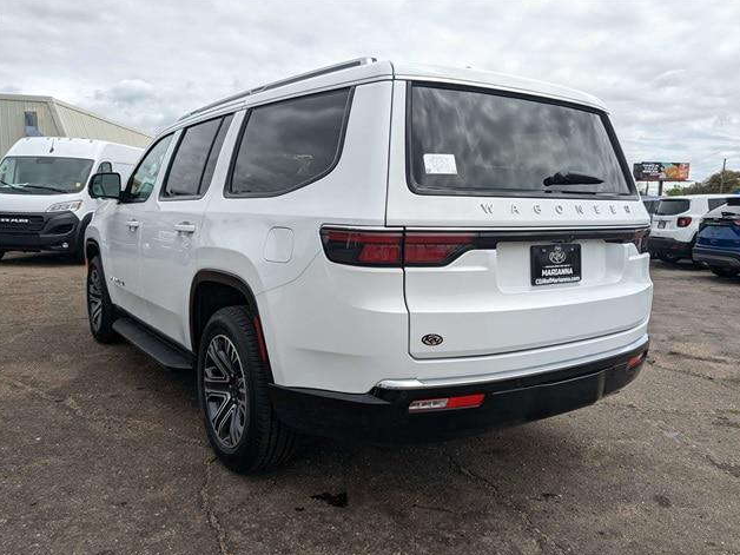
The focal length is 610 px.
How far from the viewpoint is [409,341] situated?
2.32 metres

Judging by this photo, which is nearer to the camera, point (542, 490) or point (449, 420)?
point (449, 420)

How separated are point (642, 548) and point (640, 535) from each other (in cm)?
10

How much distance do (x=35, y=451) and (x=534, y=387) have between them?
2.71 m

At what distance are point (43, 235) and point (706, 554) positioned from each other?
11736 mm

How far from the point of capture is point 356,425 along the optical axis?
242 centimetres

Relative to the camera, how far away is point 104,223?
5.28 meters

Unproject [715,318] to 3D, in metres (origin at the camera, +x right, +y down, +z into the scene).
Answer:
(4.32, 0.51, 7.66)

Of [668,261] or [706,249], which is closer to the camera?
[706,249]

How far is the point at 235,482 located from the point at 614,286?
2100mm

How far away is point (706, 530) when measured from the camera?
2.74 metres

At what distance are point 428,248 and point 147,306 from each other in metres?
2.70

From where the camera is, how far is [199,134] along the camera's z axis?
390 centimetres

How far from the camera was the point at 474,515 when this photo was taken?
2815 mm

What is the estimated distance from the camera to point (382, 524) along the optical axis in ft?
8.92

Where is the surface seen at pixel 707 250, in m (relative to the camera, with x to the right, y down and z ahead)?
(6.05, -0.49, 10.98)

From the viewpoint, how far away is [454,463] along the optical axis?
331 centimetres

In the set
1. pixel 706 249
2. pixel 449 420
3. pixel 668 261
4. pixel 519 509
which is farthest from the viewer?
pixel 668 261

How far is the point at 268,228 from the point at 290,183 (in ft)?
0.76

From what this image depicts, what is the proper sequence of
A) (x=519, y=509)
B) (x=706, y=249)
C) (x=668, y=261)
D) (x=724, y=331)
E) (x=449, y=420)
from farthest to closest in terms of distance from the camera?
(x=668, y=261)
(x=706, y=249)
(x=724, y=331)
(x=519, y=509)
(x=449, y=420)

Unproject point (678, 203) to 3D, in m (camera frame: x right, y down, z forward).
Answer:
(6.89, -1.66, 13.70)

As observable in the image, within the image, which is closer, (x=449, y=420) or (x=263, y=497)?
(x=449, y=420)

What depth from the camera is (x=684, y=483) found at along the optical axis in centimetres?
318
